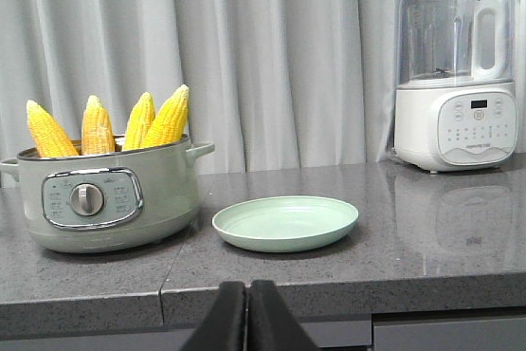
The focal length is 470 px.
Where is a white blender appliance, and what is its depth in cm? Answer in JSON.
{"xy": [456, 80], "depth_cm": 90.7}
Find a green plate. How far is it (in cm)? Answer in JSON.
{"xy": [286, 223], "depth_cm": 67.7}
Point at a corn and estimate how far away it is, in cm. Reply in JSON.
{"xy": [107, 127], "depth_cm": 76.2}
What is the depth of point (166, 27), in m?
1.049
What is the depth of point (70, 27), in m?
1.071
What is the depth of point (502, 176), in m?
0.880
